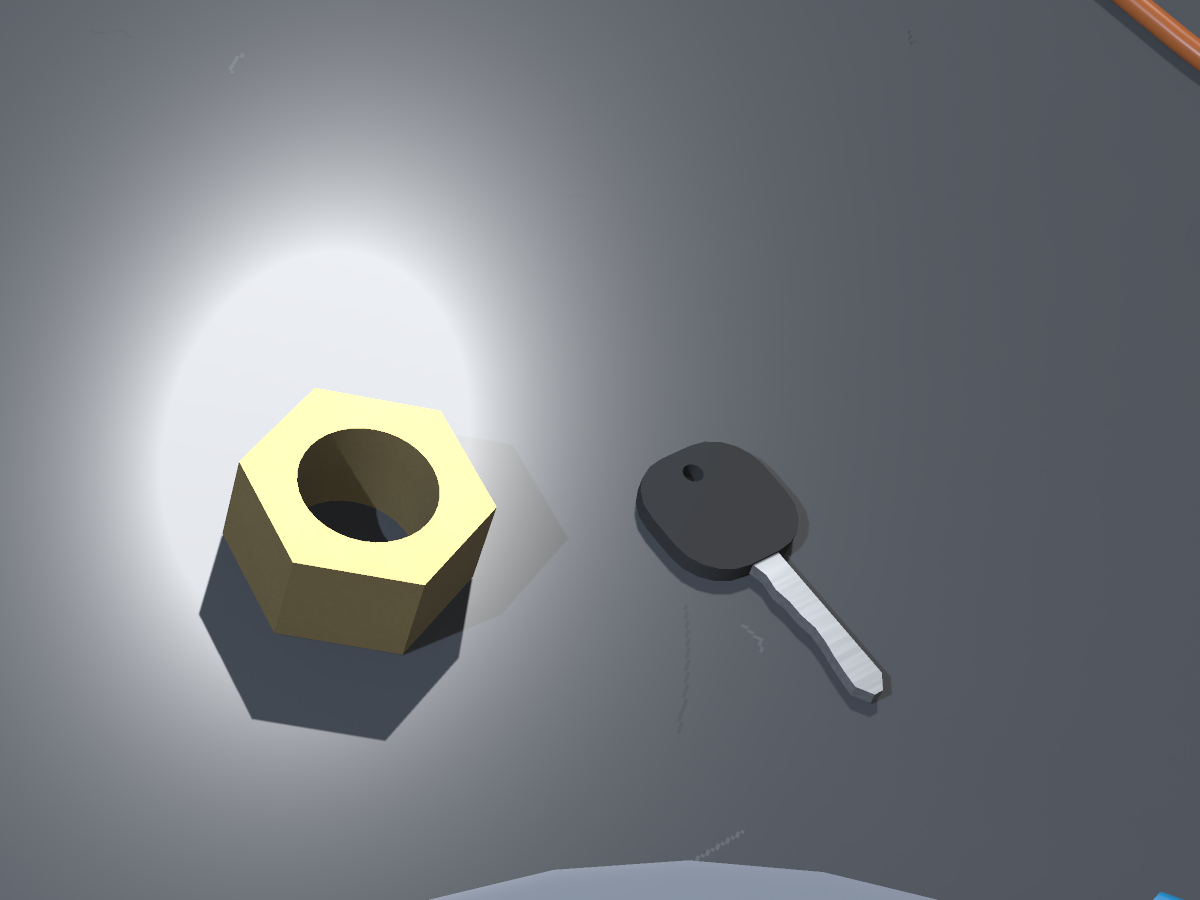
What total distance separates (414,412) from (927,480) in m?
0.106

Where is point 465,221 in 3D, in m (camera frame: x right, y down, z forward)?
(-0.026, -0.044, 0.586)

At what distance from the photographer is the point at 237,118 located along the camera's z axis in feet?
1.931

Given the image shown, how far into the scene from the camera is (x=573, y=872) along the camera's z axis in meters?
0.480

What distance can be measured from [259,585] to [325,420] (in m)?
0.031

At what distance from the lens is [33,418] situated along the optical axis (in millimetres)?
530

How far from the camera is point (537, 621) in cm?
52.8

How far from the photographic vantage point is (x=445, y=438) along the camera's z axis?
1.715ft

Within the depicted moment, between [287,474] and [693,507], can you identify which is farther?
[693,507]

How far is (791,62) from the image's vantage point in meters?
0.638

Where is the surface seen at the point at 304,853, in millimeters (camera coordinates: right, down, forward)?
(-48, 65, 488)

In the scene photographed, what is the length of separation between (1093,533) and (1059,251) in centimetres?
7.4

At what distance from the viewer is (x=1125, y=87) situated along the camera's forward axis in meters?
0.658

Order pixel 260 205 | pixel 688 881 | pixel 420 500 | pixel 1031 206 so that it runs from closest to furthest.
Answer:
pixel 688 881, pixel 420 500, pixel 260 205, pixel 1031 206

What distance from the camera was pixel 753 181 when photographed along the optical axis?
0.612 meters

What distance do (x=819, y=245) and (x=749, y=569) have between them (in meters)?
0.088

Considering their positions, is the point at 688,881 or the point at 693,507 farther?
the point at 693,507
